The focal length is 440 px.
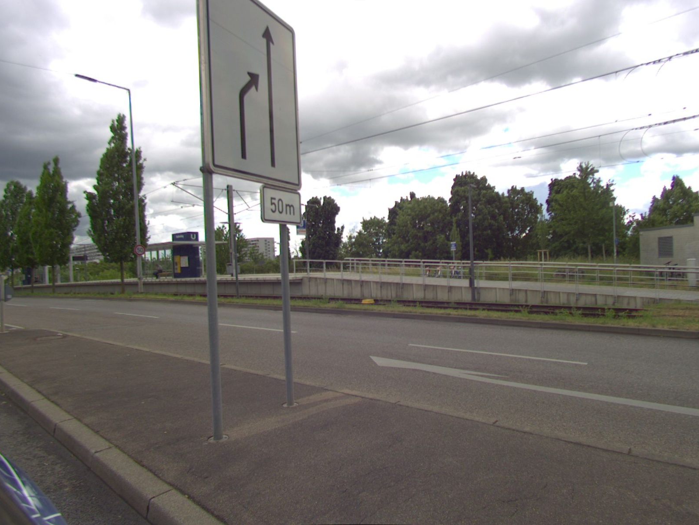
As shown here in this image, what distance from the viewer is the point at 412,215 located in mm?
43745

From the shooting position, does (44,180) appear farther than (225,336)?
Yes

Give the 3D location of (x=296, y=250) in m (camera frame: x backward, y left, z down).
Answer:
(-64.97, 7.80, -1.73)

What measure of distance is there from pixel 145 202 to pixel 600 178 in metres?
30.2

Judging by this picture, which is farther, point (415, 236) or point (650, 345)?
point (415, 236)

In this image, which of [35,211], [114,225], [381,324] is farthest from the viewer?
[35,211]

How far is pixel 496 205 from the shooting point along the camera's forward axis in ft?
143

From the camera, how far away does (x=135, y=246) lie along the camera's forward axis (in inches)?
953

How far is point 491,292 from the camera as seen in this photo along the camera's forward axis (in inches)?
686

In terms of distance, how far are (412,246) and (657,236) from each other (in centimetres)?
2025

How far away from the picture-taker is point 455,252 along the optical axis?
38.6m

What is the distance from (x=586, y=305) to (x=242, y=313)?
39.3ft

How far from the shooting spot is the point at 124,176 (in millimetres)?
26120

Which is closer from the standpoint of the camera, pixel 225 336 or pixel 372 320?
pixel 225 336

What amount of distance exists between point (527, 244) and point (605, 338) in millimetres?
42465

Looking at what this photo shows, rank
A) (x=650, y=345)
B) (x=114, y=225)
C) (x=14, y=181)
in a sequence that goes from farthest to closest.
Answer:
(x=14, y=181)
(x=114, y=225)
(x=650, y=345)

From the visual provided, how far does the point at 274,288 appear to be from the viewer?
2571 cm

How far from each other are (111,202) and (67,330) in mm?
18031

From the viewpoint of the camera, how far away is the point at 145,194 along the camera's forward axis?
91.2ft

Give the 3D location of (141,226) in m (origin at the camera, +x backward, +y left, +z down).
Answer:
(-26.62, 12.52, -2.10)

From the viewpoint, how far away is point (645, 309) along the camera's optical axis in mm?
12994

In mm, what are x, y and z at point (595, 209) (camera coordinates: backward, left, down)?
(-33526, -19230, -4026)

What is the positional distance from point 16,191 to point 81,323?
36.2m
